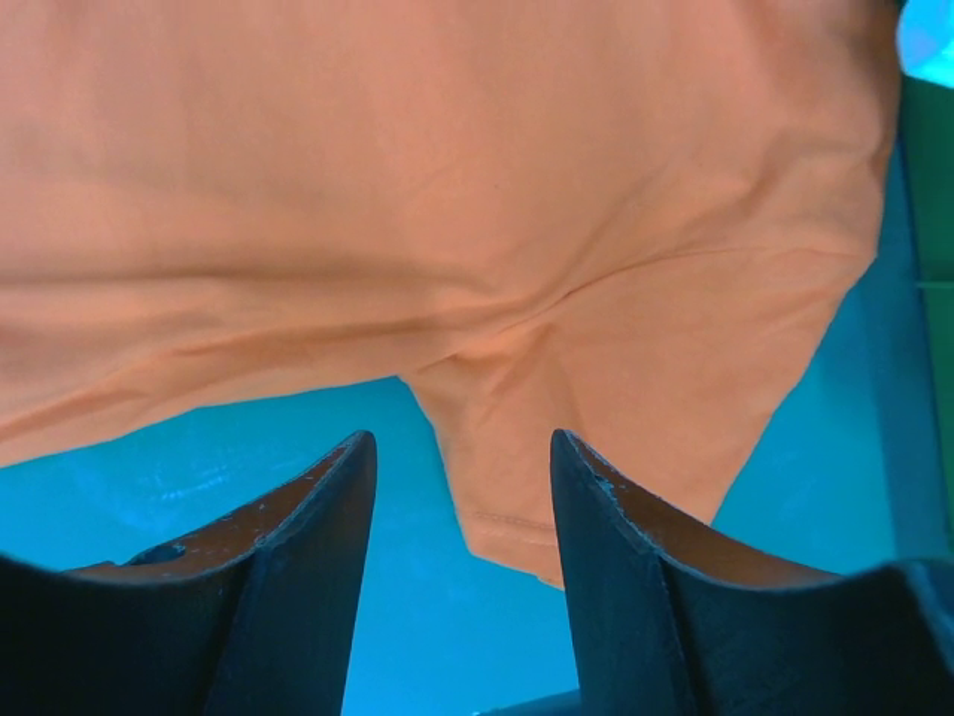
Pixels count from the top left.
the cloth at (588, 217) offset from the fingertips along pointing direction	12 cm
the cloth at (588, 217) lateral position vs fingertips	Right: 5 cm
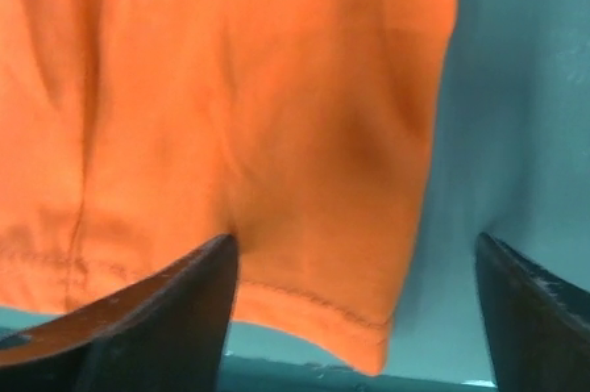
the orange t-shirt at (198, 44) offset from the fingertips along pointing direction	3 cm
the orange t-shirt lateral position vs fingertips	Left: 4 cm
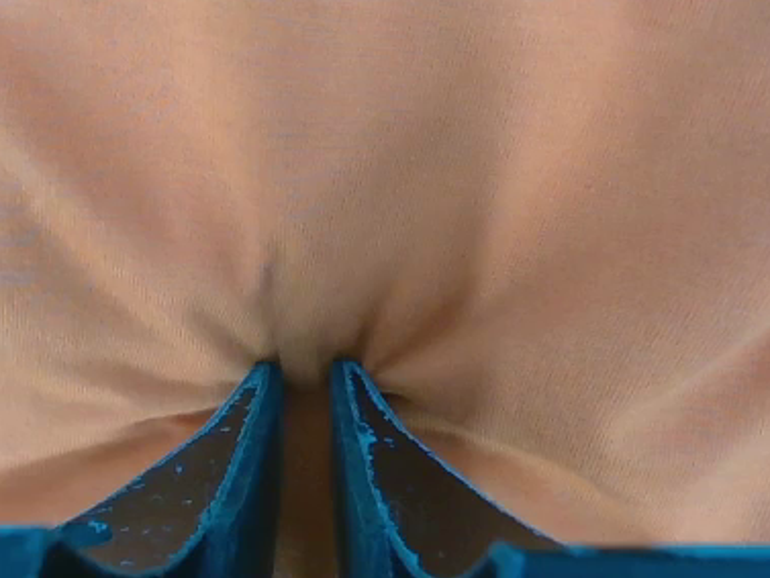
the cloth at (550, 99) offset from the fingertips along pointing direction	2 cm
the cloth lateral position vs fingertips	Right: 4 cm
